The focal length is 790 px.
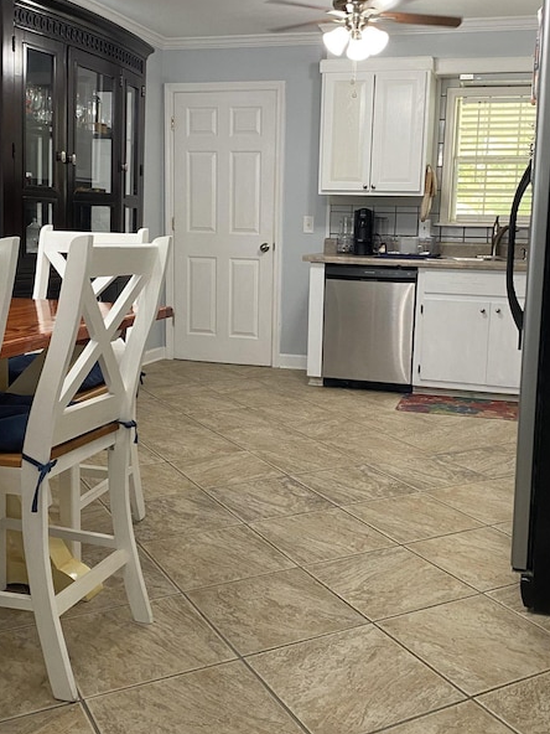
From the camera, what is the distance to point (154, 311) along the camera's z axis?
211 centimetres

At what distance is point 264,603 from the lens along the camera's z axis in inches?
91.4

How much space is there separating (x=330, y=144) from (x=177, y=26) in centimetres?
142

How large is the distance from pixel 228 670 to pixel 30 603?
1.68 ft

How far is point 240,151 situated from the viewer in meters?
5.99

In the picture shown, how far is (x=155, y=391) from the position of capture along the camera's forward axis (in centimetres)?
521

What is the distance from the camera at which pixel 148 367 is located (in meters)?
6.05

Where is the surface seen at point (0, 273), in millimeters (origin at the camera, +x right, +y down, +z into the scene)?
(-495, -169, 1426)

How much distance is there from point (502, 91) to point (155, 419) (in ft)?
11.0

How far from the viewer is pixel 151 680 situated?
1.91m

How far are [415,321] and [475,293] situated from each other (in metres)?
0.42

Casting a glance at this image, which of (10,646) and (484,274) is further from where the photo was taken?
(484,274)

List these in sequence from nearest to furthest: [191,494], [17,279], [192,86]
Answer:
[191,494], [17,279], [192,86]

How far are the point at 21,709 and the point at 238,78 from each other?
509cm

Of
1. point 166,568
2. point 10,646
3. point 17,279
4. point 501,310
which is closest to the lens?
point 10,646

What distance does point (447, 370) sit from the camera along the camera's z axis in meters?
5.17

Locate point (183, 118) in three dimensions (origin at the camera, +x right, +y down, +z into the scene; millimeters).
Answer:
(-708, -1933, 6066)

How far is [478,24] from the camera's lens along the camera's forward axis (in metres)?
5.32

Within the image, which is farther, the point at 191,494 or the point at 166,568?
the point at 191,494

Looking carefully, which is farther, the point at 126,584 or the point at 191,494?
the point at 191,494

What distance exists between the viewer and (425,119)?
5253 mm

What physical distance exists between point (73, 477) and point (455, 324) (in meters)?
3.29

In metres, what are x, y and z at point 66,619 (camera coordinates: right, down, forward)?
(-0.57, 0.68, 2.18)
